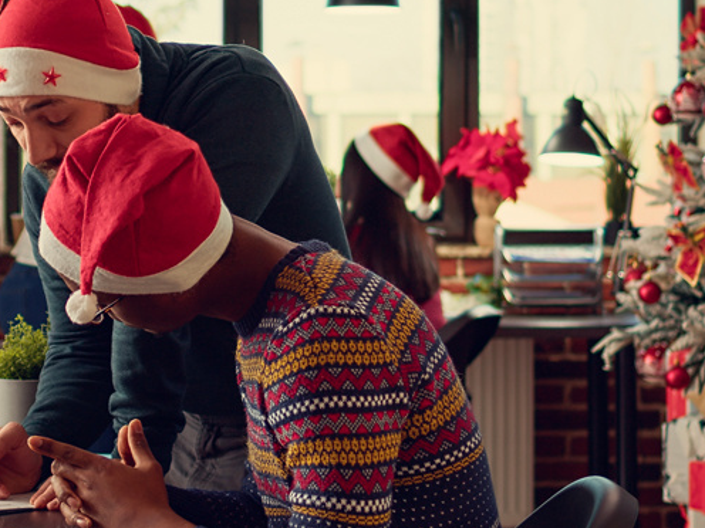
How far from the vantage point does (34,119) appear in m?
1.52

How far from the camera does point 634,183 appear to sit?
12.7 ft

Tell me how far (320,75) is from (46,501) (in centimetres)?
326

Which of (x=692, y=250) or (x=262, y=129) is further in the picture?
(x=692, y=250)

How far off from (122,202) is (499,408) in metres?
3.33

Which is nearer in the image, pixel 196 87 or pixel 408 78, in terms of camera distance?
pixel 196 87

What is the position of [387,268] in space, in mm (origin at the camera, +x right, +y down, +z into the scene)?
(85, 13, 3420)

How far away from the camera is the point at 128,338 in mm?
1565

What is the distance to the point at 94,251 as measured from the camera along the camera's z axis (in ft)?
3.80

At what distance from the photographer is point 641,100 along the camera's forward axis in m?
4.72

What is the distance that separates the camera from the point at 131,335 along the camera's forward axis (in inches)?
61.5

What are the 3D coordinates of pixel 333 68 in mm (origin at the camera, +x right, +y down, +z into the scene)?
(-68, -670, 4664)

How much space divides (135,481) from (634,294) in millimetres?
2628

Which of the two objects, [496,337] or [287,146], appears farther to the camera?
[496,337]

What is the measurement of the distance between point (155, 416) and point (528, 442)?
2927 millimetres

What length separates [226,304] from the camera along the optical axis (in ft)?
4.10

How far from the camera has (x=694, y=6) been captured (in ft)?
15.6

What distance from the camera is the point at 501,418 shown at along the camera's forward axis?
14.4 ft

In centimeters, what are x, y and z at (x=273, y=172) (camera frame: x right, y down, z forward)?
(-10, -11, 168)

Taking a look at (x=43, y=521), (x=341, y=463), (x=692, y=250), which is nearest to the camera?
(x=341, y=463)

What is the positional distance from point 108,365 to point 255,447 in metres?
0.49

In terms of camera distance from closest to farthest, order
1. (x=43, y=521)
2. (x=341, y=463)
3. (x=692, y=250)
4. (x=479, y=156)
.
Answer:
1. (x=341, y=463)
2. (x=43, y=521)
3. (x=692, y=250)
4. (x=479, y=156)

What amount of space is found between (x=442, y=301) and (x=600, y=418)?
0.58 meters
